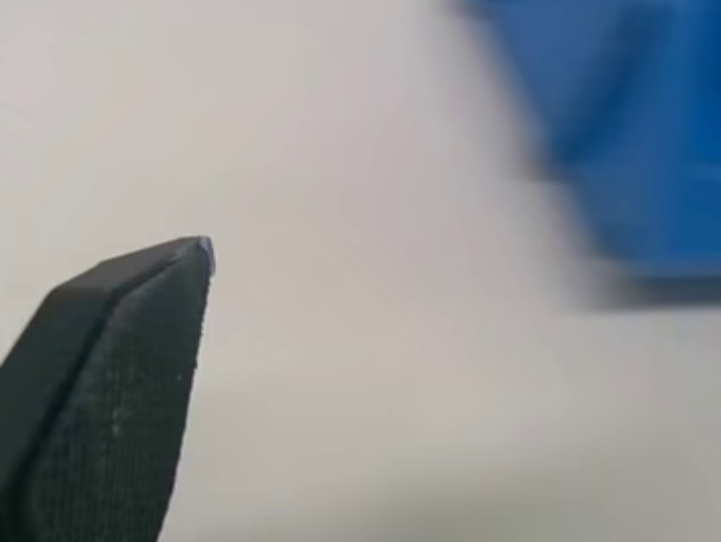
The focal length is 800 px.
Seen from the camera, the spot at pixel (x=615, y=31) lies at a depth of 8 inches.
Judging by eye, the spot at pixel (x=139, y=266) is 3 inches from the camera.
The spot at pixel (x=113, y=496) is at a depth of 3 inches.
Looking at the spot at pixel (x=131, y=444) and the spot at pixel (x=615, y=63), the one further back is the spot at pixel (x=615, y=63).
From the lens, the spot at pixel (x=603, y=69) is about 8 inches away.
A straight line from the spot at pixel (x=603, y=69) to the spot at pixel (x=139, y=266) would be 6 inches long.
